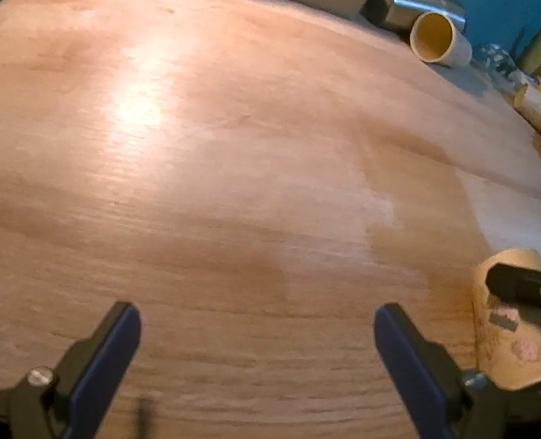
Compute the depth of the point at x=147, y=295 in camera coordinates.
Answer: Roughly 5.6 in.
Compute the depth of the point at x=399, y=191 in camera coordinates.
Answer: Roughly 9.2 in.
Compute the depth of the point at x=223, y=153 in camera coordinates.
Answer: Roughly 7.8 in.
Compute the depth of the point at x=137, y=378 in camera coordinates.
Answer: Roughly 4.8 in.
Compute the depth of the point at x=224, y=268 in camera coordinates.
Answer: Roughly 6.3 in.
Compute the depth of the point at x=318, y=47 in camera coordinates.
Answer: Roughly 12.3 in.
